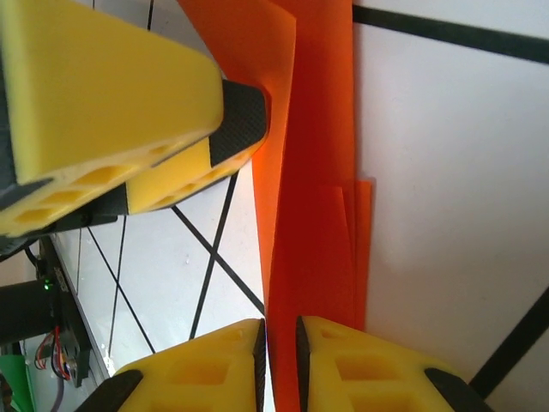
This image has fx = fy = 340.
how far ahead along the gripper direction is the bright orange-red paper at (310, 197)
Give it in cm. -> about 2.3 cm
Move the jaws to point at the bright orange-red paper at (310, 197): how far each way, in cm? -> right 0.8 cm; up 3.1 cm
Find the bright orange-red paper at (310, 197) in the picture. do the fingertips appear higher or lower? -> lower
